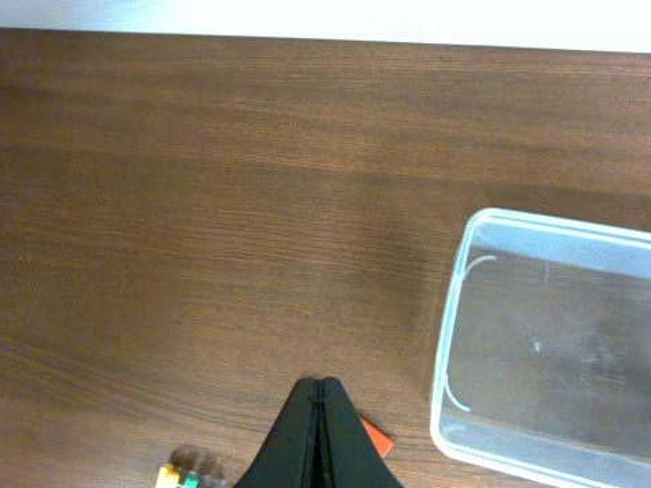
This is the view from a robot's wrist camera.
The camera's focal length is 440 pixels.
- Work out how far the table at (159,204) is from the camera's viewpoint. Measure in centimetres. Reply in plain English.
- From the viewpoint of this photo, the table at (159,204) is 47.6 cm away.
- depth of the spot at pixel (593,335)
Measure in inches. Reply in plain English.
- The spot at pixel (593,335) sits 15.9 in from the camera.
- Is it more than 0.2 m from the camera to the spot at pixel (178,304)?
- Yes.
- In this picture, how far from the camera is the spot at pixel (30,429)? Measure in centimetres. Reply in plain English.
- Looking through the camera, the spot at pixel (30,429) is about 44.8 cm away.
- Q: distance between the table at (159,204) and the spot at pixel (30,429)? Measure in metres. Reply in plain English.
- Measured point to point, the table at (159,204) and the spot at pixel (30,429) are 0.268 m apart.
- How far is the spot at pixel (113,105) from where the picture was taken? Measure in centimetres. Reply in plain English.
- The camera is separated from the spot at pixel (113,105) by 50.4 cm.
